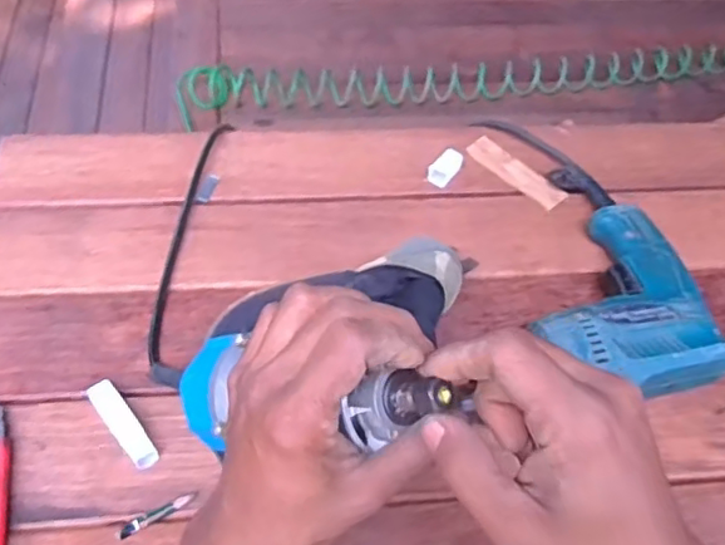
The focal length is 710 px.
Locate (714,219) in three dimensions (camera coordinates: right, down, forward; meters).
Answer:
(0.315, -0.046, 0.655)

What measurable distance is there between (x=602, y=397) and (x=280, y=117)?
1103 millimetres

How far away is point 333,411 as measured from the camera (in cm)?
29.1

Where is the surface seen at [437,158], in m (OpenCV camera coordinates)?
(0.066, -0.099, 0.650)

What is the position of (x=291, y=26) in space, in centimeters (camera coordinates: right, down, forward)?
(-14.3, -48.8, 149.1)

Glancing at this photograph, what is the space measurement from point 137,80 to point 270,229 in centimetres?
108.5

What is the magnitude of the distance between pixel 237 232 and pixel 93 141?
169 millimetres

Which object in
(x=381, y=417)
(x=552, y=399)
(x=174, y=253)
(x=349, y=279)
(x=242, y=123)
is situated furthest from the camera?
(x=242, y=123)

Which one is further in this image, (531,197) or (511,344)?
(531,197)

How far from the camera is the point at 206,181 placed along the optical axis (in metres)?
0.63

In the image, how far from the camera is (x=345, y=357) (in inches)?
11.42

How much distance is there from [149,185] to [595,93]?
101.9 centimetres

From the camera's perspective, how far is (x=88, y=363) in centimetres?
51.2

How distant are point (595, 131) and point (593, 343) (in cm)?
30.3

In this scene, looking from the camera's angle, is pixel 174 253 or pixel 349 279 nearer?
pixel 349 279

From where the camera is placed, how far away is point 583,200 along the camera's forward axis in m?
0.64

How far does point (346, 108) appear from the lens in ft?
4.39

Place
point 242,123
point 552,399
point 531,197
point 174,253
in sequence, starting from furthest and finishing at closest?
point 242,123 > point 531,197 > point 174,253 > point 552,399

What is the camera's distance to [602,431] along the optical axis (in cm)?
27.4

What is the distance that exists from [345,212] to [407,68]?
2.566 feet

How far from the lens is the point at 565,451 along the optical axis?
0.27m

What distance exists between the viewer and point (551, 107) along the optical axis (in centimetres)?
137.7
